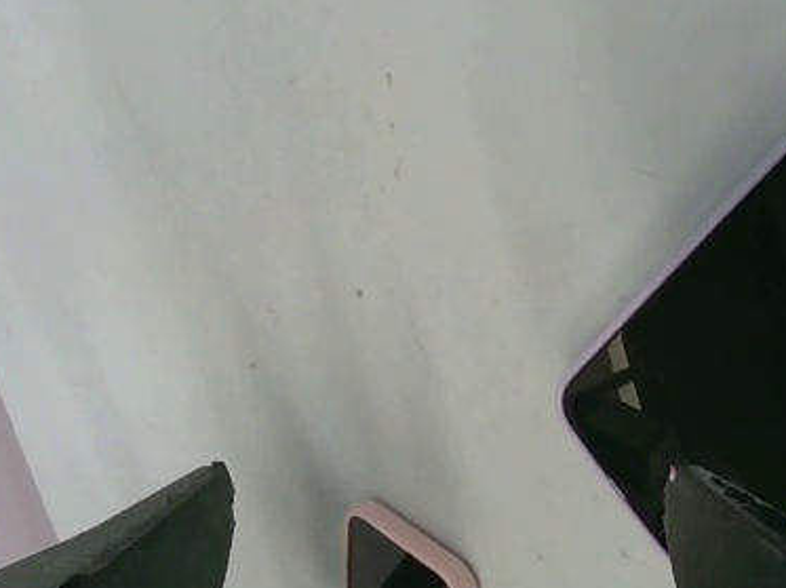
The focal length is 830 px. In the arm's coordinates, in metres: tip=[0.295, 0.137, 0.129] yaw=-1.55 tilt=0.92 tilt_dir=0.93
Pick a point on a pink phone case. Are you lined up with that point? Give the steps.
Pink phone case: pixel (376, 515)
Where the gripper would land if lowered vertically: (727, 353)
Offset right in the picture: about -0.162 m
Offset up in the picture: about -0.119 m
Picture right, in the arm's axes = (cos(yaw), sin(yaw)) = (cos(-1.55), sin(-1.55)) = (0.021, -1.000)
Picture up, in the arm's axes = (-sin(yaw), cos(yaw)) = (1.000, 0.021)
Move = offset right * picture right + offset up * picture up = -0.162 * (0.021, -1.000) + (-0.119) * (1.000, 0.021) = (-0.122, 0.160) m
Goal = tip + move = (0.295, 0.137) + (-0.122, 0.160) = (0.173, 0.297) m
Distance to move = sqrt((-0.122)^2 + 0.160^2) = 0.201 m
Lined up (within 0.02 m)? 0.201 >= 0.02, so no
